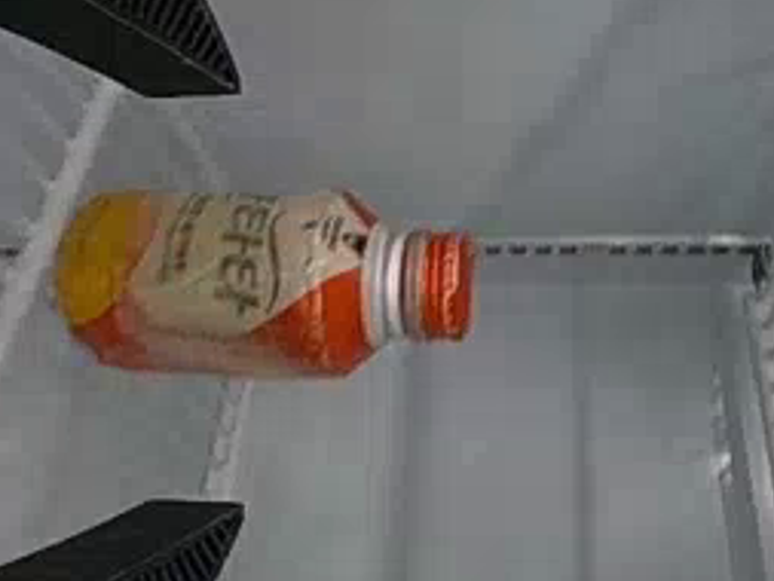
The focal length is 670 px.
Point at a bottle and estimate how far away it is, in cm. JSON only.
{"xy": [237, 285], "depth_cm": 19.9}
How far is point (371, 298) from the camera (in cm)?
20.5
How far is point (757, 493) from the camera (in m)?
0.34
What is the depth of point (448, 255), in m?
0.21
